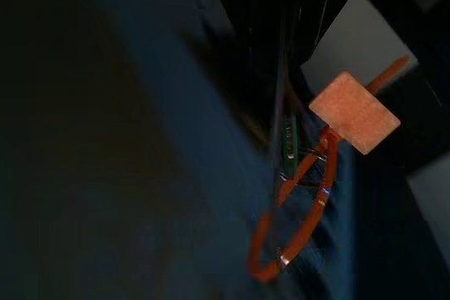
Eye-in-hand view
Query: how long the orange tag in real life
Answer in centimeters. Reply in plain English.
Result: My estimate is 4.5 cm.
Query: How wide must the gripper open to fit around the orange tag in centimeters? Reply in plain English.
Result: Roughly 3.0 cm.
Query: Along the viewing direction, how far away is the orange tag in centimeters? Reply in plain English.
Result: It's 19.2 cm away.
